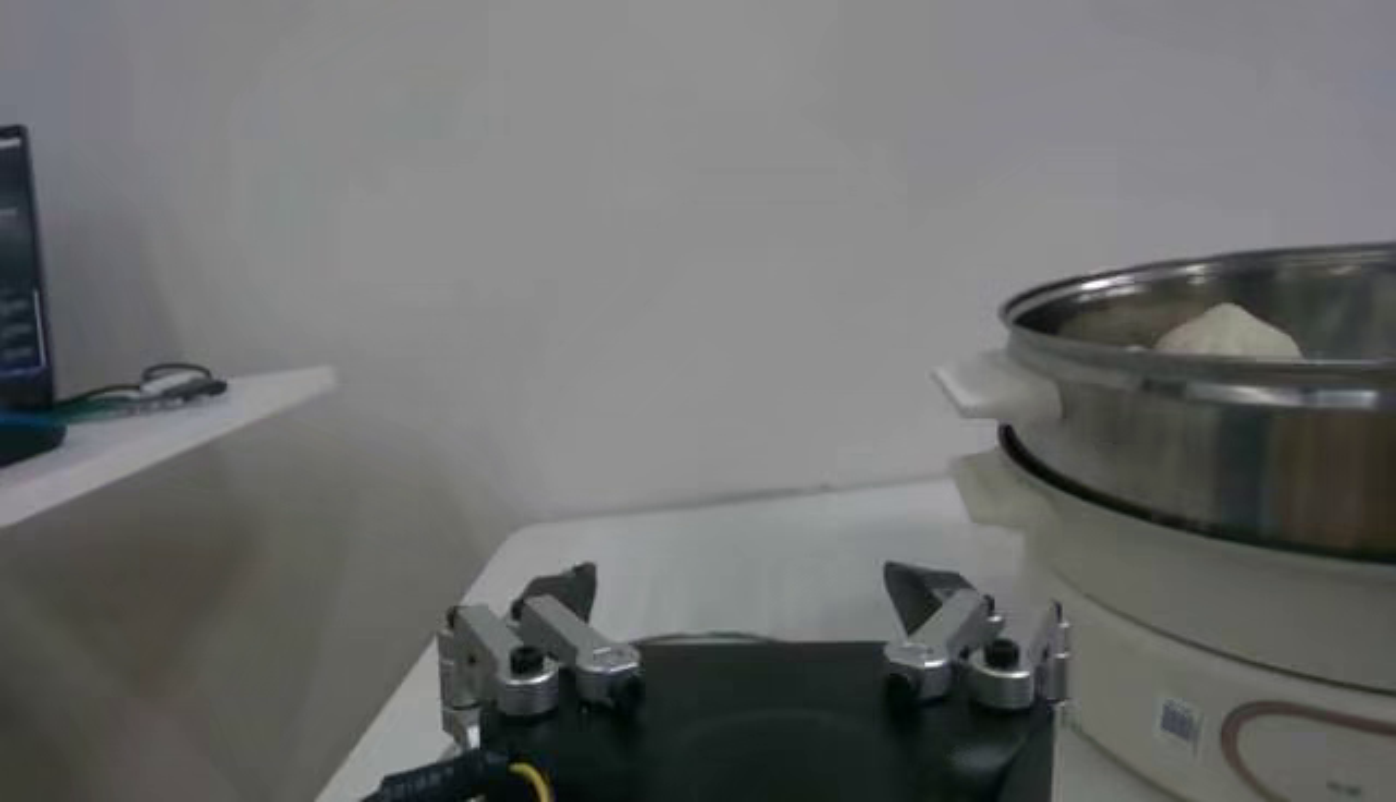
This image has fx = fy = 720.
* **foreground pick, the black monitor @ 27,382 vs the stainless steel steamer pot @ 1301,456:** The stainless steel steamer pot.
